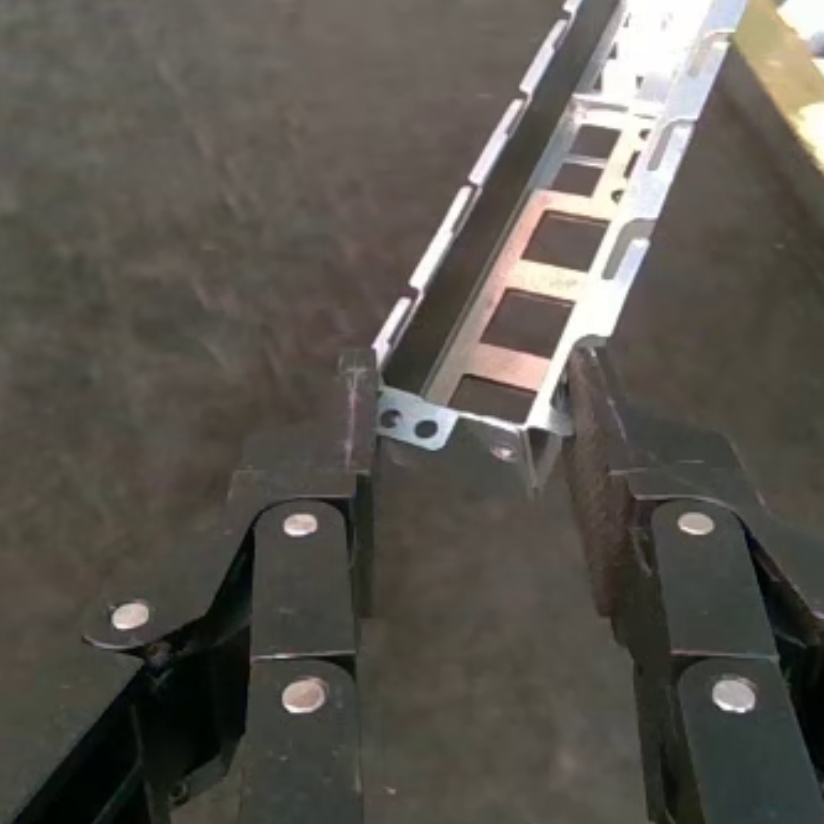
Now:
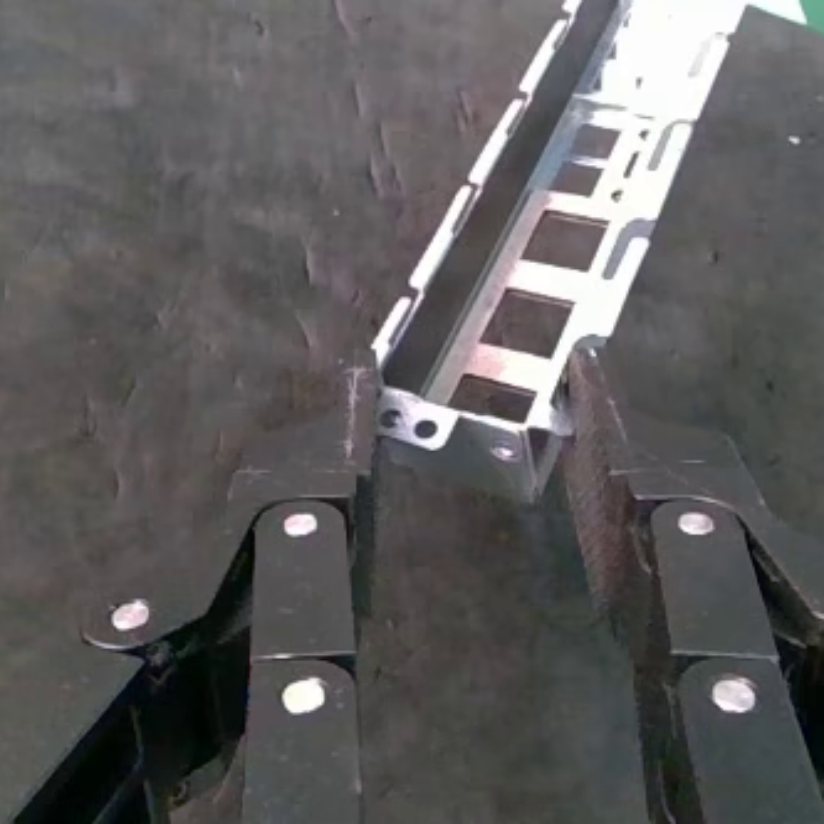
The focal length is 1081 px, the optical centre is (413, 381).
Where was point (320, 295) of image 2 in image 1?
[216, 319]
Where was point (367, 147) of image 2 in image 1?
[219, 182]
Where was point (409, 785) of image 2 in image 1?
[393, 674]
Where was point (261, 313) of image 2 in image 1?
[172, 346]
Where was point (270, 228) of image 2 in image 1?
[160, 275]
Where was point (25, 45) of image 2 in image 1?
out of view
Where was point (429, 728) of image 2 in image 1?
[397, 628]
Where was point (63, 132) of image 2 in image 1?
out of view
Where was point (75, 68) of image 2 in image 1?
out of view
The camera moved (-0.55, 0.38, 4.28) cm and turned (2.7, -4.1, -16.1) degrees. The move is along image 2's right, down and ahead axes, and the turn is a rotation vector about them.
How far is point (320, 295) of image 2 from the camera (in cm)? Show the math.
Match in image 1: (216, 319)
Lens distortion: small
With the camera's turn undone = (216, 319) rotated by (-2.7, 4.1, 16.1) degrees = (312, 329)
Shift in y = 329 − 295 = 34 px
Pixels from centre = 329 − 381 = -52 px
Depth = (focal length × move down − pixels from centre × move ahead) / shift = (1081 × 0.38 − (-52) × 4.28) / 34 = (410.78 − (-222.56)) / 34 = 633.34 / 34 = 18.6 cm
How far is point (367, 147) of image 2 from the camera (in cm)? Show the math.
Match in image 1: (219, 182)
Lens distortion: small
With the camera's turn undone = (219, 182) rotated by (-2.7, 4.1, 16.1) degrees = (353, 201)
Shift in y = 201 − 147 = 54 px
Pixels from centre = 201 − 381 = -180 px
Depth = (focal length × move down − pixels from centre × move ahead) / shift = (1081 × 0.38 − (-180) × 4.28) / 54 = (410.78 − (-770.4)) / 54 = 1181.18 / 54 = 21.9 cm
